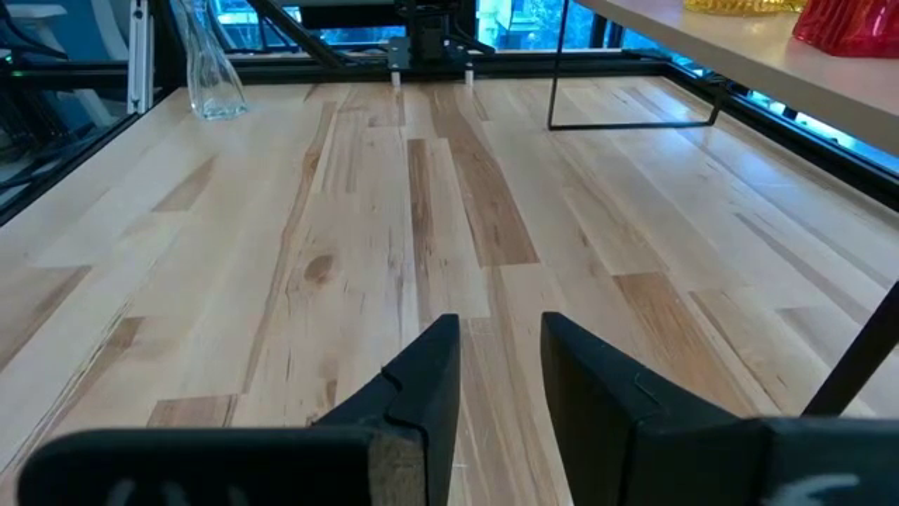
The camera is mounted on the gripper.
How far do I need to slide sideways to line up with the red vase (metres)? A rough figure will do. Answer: right by 0.17 m
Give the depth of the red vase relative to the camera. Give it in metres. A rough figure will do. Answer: 0.21 m
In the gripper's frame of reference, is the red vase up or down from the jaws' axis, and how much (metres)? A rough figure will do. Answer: up by 0.08 m
